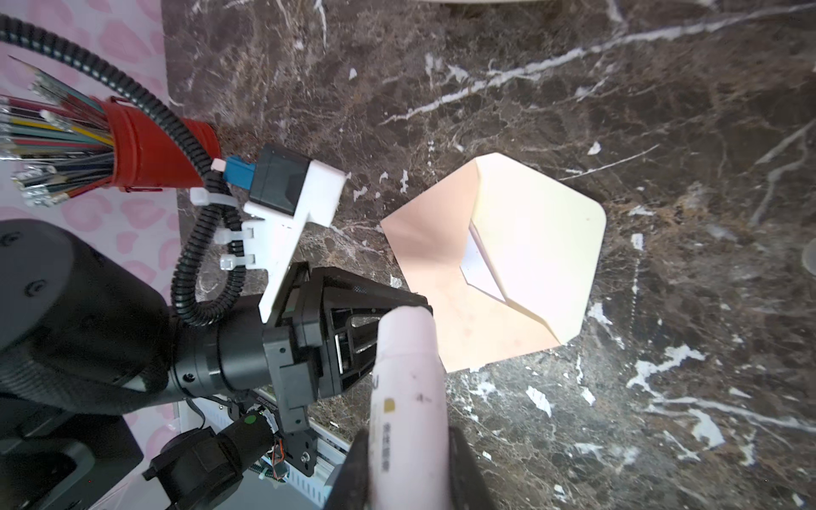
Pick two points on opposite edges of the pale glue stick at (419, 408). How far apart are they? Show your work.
Physical size ≈ 2.3 cm
Endpoints: (371, 408), (446, 408)
Size in pixels = 446 - 371 = 75 px
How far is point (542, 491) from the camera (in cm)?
26.3
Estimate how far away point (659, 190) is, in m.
0.192
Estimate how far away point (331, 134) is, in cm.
31.3
